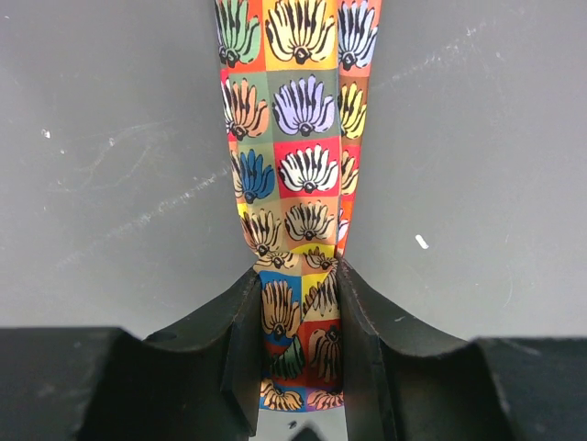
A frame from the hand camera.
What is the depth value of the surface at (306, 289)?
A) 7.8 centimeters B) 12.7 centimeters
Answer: B
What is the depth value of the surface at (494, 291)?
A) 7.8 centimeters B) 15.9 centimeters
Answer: B
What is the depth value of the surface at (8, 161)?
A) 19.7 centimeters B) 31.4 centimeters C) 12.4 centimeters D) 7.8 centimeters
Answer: C
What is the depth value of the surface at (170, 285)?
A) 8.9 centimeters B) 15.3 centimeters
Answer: B
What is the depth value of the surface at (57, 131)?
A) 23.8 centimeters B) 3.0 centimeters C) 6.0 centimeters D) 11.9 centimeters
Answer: D
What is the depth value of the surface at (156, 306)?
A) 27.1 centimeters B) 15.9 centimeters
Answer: B
